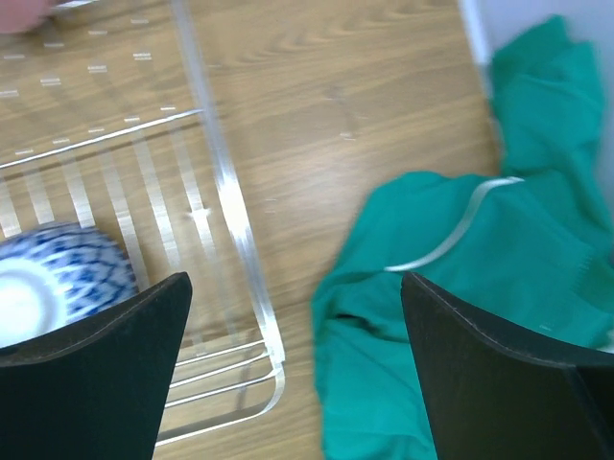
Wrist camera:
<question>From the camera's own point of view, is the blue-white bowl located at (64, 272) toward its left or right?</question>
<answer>Left</answer>
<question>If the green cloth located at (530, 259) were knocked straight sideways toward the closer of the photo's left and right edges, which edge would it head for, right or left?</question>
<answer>Right</answer>
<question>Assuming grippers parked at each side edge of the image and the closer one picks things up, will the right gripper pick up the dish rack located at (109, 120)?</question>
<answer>No</answer>
